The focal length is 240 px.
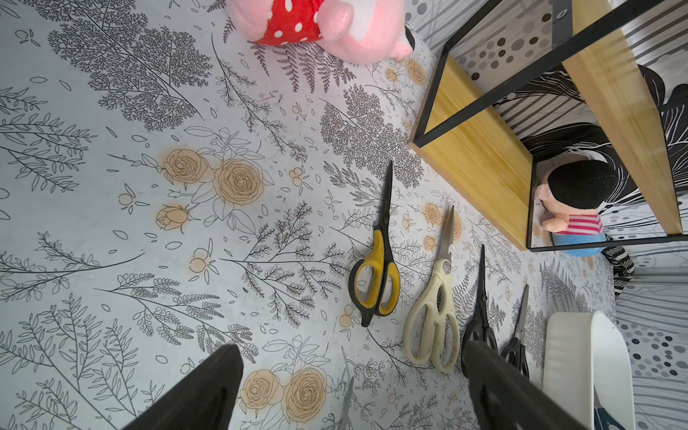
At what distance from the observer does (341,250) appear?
0.247m

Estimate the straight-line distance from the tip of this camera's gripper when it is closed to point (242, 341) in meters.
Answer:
0.132

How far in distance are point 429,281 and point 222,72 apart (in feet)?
0.981

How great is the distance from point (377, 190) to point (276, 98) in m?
0.140

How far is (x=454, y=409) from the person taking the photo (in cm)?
28.8

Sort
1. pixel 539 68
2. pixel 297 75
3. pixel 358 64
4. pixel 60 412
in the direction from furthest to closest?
pixel 358 64, pixel 297 75, pixel 539 68, pixel 60 412

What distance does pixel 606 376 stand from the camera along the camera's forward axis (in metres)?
0.443

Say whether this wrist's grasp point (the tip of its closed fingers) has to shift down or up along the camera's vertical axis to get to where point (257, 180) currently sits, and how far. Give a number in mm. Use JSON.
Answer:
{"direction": "up", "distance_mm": 80}

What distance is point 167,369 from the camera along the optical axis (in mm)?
164

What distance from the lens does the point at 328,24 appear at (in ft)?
0.677

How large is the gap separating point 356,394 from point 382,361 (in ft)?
0.126

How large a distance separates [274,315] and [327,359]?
0.064 metres

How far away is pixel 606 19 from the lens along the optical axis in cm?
16.0

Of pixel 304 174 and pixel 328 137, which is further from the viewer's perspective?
pixel 328 137

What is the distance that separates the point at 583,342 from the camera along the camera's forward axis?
376 millimetres

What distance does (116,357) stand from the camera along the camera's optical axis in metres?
0.153

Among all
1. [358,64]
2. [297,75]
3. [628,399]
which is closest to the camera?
[297,75]

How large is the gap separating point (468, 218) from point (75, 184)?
41.7 cm

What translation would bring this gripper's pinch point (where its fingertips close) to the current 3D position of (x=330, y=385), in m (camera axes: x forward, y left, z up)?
(0.124, 0.015, -0.093)

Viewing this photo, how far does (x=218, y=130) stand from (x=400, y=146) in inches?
8.24

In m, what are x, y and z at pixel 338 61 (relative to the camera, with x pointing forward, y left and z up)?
(0.286, 0.011, 0.170)

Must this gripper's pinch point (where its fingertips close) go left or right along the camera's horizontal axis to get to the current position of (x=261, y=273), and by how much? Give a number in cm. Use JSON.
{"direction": "left", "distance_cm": 7.3}

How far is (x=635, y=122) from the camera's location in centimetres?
24.3

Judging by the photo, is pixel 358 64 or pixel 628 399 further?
pixel 628 399

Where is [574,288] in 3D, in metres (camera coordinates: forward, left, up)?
(0.520, -0.488, -0.145)

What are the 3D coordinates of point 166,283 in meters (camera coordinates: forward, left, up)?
(0.172, 0.129, -0.045)

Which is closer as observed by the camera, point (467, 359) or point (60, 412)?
point (467, 359)
